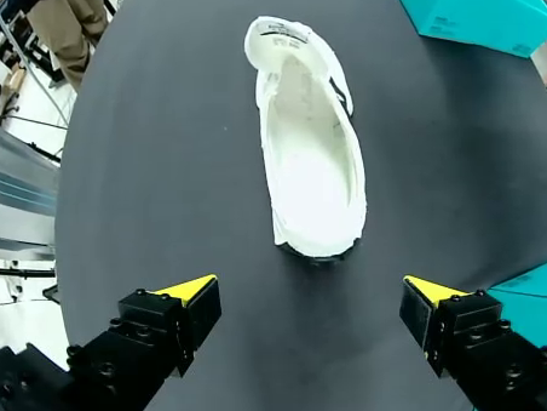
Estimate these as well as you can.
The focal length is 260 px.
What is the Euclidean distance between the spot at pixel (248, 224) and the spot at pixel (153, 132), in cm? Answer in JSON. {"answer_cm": 19.2}
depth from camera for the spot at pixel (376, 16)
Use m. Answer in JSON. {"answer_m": 0.314}
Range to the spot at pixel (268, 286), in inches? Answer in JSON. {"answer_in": 10.6}
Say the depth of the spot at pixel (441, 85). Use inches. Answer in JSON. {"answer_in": 11.0}
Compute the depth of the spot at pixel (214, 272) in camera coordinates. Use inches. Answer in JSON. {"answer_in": 11.0}
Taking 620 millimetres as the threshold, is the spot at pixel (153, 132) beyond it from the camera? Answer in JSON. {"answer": false}
